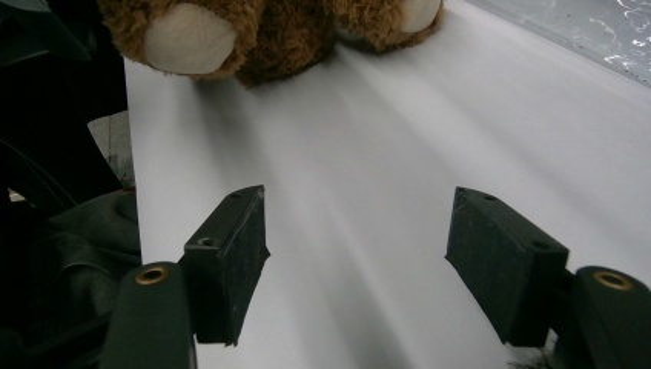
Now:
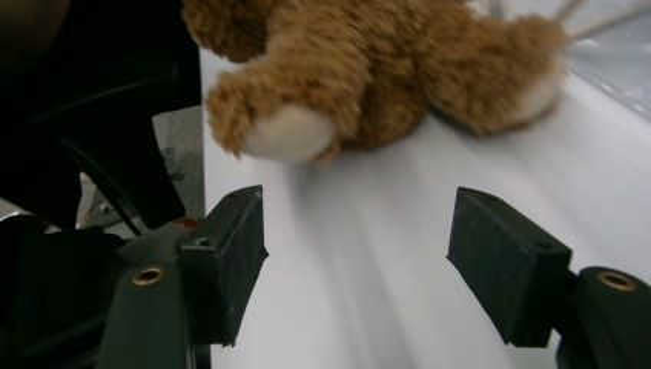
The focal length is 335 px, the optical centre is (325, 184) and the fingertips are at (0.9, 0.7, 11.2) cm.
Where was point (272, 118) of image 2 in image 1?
[167, 14]
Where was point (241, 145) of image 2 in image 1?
[140, 44]
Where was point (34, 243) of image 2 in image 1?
out of view
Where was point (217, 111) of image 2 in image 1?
[111, 11]
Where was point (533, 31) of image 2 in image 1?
out of view
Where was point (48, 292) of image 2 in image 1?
out of view
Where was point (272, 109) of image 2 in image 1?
[165, 6]
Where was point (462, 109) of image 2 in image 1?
[355, 20]
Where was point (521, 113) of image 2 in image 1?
[408, 21]
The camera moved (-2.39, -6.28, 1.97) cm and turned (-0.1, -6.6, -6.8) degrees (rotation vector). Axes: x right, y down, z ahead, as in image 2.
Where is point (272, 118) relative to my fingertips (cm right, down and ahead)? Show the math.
Same point in image 1: (167, 14)
Lens distortion: small
Without the rotation = (167, 14) rotated by (0.1, 6.6, 6.8) degrees = (232, 6)
Shift in y = 6 - 118 = -112 px
Pixels from centre = 6 - 184 = -178 px
Depth = (focal length * move down - pixels from centre * move ahead) / shift = (335 * (-6.28) - (-178) * 1.97) / (-112) = (-2103.8 - (-350.66)) / (-112) = -1753.14 / (-112) = 15.7 cm
Right of the camera = (x - centre x) * depth / focal length = (272 - 325) * 15.7 / 335 = -2.5 cm
Down from the camera = (y - centre y) * depth / focal length = (118 - 184) * 15.7 / 335 = -3.1 cm
Offset = (right, down, depth) - fingertips = (-2.5, -3.1, 15.7) - (0.9, 0.7, 11.2) = (-3.4, -3.8, 4.5) cm
Between the fingers? no
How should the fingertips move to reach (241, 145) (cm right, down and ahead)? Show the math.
Same point in image 1: (140, 44)
Lens distortion: small
Without the rotation = (140, 44) rotated by (0.1, 6.6, 6.8) degrees = (204, 33)
Shift in y = 33 - 145 = -112 px
Pixels from centre = 33 - 184 = -151 px
Depth = (focal length * move down - pixels from centre * move ahead) / shift = (335 * (-6.28) - (-151) * 1.97) / (-112) = (-2103.8 - (-297.47)) / (-112) = -1806.33 / (-112) = 16.1 cm
Right of the camera = (x - centre x) * depth / focal length = (241 - 325) * 16.1 / 335 = -4.0 cm
Down from the camera = (y - centre y) * depth / focal length = (145 - 184) * 16.1 / 335 = -1.9 cm
Offset = (right, down, depth) - fingertips = (-4.0, -1.9, 16.1) - (0.9, 0.7, 11.2) = (-4.9, -2.6, 4.9) cm
Between the fingers? no
